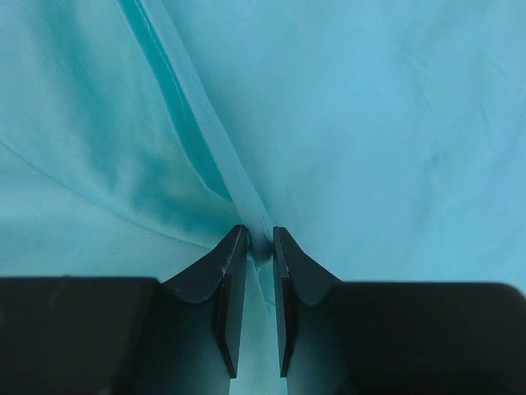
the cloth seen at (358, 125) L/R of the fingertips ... right
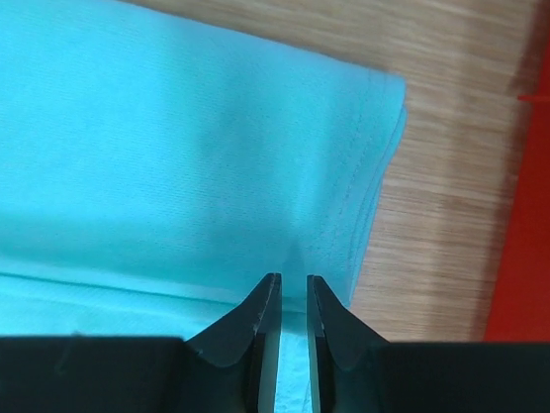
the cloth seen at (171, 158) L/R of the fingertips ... left
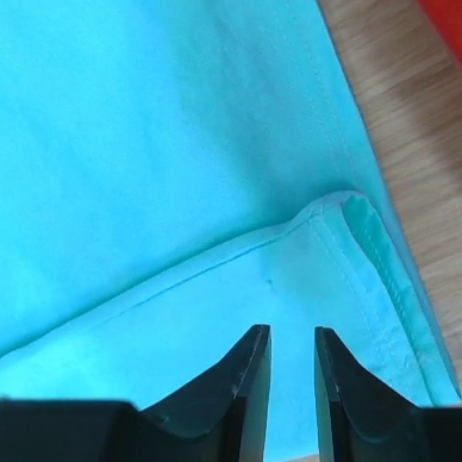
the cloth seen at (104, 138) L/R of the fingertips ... left
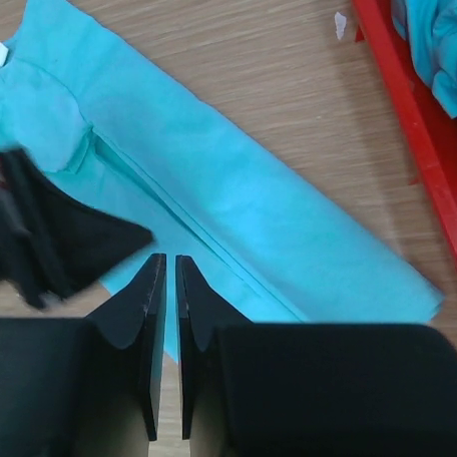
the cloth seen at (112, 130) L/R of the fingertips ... left
